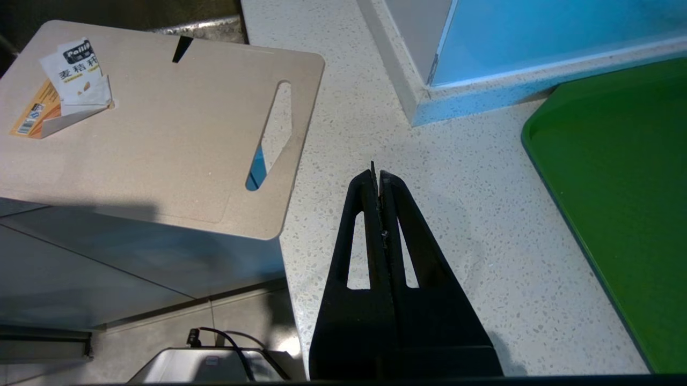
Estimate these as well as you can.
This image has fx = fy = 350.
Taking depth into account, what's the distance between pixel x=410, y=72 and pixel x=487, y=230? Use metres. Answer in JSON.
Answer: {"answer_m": 0.183}
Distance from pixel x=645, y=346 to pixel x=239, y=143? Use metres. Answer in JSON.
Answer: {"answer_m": 0.425}
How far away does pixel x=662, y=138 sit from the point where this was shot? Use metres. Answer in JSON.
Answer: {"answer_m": 0.397}
